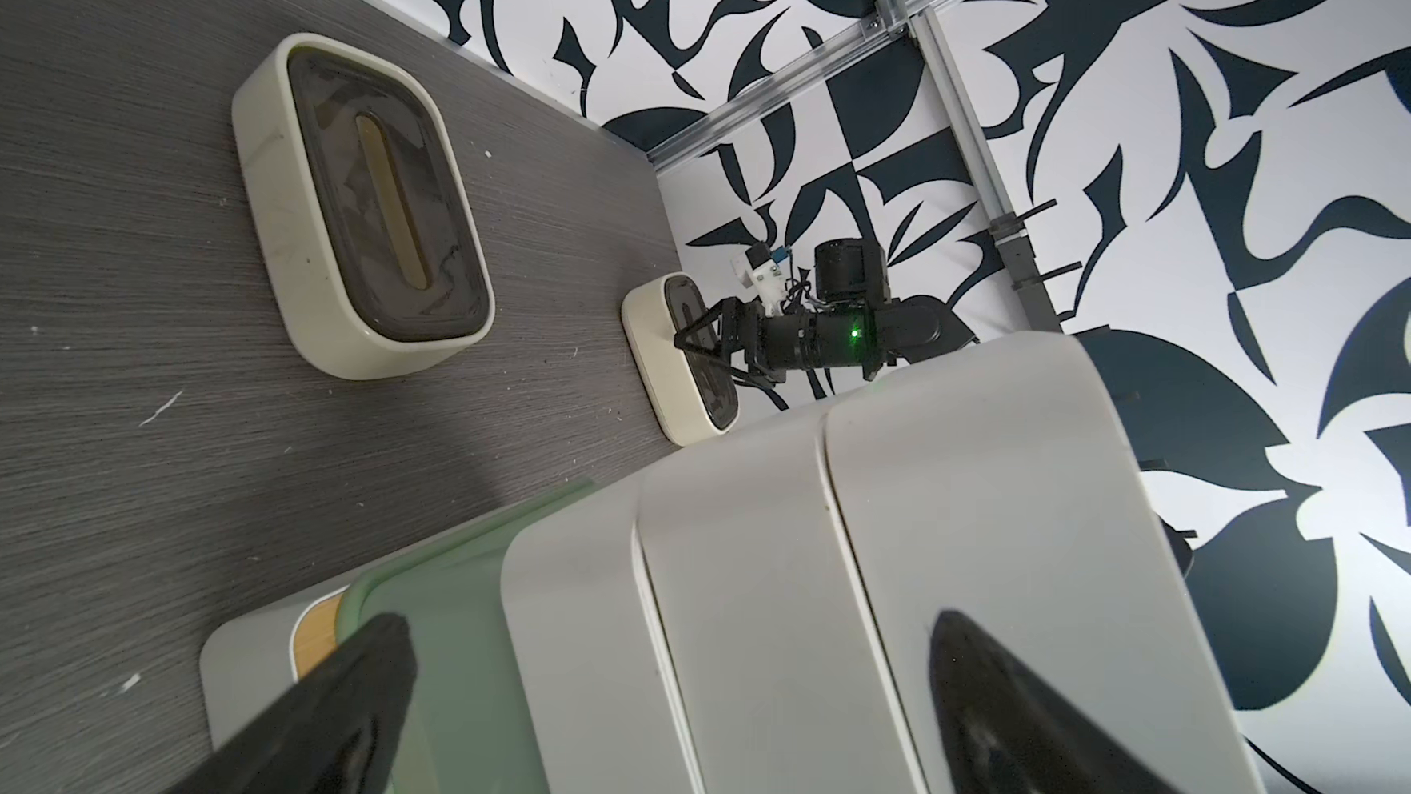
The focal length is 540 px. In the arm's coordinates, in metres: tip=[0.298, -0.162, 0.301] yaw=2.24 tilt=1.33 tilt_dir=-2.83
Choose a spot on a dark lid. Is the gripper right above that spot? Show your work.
Dark lid: at (389, 198)
Where the gripper would land: (101, 737)
Offset right in the image ≈ -0.009 m, ignoring height (the point only appears right of the landing spot because of the viewpoint)
Offset up in the image ≈ 0.268 m
Image right, in the arm's axes = (cos(yaw), sin(yaw)) = (cos(2.24), sin(2.24)) = (-0.620, 0.784)
Image up, in the arm's axes = (-sin(yaw), cos(yaw)) = (-0.784, -0.620)
Move = offset right · image right + offset up · image up = -0.009 · (-0.620, 0.784) + 0.268 · (-0.784, -0.620) = (-0.205, -0.173) m
New position = tip + move = (0.298, -0.162) + (-0.205, -0.173) = (0.093, -0.335) m
Length of the move = √((-0.205)² + (-0.173)²) = 0.268 m
Lined up (within 0.02 m)? 0.268 ≥ 0.02, so no
